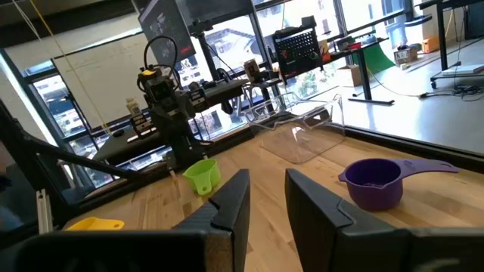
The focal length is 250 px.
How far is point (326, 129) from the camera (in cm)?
65.3
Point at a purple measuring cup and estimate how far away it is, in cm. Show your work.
Location: (373, 176)
Edge pixels: (398, 159), (398, 202)
Size in the image = 202 − 159 = 43 px
Real size ≈ 6.0 cm
Depth = focal length × real size ÷ size in the image = 250 × 6.0 ÷ 43 = 34.9 cm
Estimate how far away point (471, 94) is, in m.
2.501
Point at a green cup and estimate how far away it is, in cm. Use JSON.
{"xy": [202, 174], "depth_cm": 54.1}
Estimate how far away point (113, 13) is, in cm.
308.8
